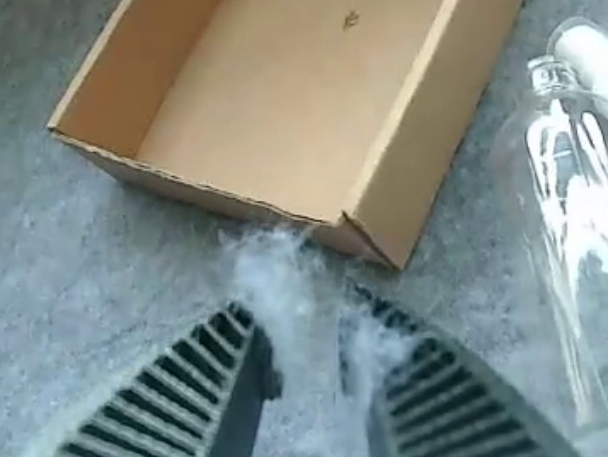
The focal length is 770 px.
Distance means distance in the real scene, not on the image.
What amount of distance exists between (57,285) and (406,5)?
0.593 ft

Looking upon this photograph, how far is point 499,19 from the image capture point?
0.812ft

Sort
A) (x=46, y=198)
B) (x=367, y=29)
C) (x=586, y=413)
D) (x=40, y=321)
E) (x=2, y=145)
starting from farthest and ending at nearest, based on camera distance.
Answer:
1. (x=2, y=145)
2. (x=46, y=198)
3. (x=40, y=321)
4. (x=367, y=29)
5. (x=586, y=413)

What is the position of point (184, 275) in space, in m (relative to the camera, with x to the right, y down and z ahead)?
(-0.044, 0.017, 0.288)

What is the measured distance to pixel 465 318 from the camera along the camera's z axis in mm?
225

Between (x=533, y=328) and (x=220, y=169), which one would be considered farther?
(x=220, y=169)

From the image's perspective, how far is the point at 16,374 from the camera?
313 mm

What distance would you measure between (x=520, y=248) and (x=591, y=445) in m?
0.06

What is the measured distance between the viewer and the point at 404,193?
228 millimetres

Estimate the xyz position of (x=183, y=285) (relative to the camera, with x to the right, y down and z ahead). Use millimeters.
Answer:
(-45, 21, 286)

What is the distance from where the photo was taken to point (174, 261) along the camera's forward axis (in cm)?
29.3

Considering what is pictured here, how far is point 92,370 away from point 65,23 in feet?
0.65

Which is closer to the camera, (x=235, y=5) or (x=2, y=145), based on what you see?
(x=235, y=5)

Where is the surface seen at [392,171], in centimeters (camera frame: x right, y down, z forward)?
(2.5, -1.6, 21.8)

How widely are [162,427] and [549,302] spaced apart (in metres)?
0.14

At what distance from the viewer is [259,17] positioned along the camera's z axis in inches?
12.61

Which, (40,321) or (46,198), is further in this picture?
(46,198)

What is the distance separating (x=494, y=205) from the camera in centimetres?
23.5

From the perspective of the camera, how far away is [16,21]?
1.399 feet

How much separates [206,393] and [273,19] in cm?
23.5

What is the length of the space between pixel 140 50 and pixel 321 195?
0.11 meters

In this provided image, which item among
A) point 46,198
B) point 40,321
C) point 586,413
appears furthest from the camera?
point 46,198

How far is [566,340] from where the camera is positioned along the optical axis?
0.685ft
